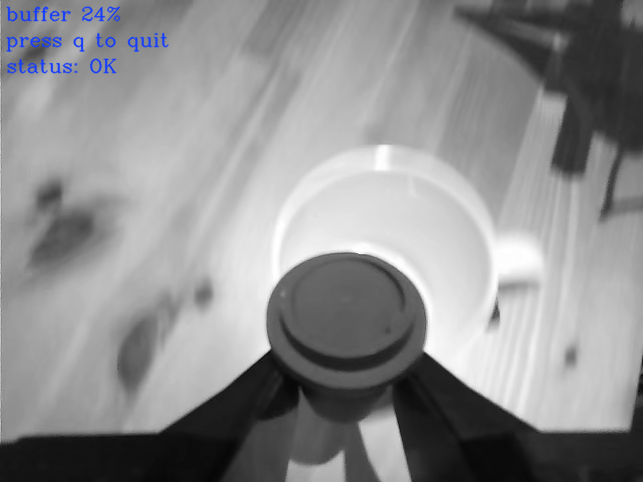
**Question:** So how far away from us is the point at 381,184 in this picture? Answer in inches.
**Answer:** 7.3

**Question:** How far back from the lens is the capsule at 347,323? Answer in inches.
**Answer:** 3.4

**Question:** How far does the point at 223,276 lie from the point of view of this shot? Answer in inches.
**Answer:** 9.6

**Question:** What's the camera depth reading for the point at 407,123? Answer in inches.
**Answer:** 10.9

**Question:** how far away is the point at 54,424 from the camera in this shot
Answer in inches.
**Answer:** 8.7

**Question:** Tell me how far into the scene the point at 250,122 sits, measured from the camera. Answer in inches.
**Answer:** 11.0

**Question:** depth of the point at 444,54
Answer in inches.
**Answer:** 11.6

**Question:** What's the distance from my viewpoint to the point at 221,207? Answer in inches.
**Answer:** 10.2

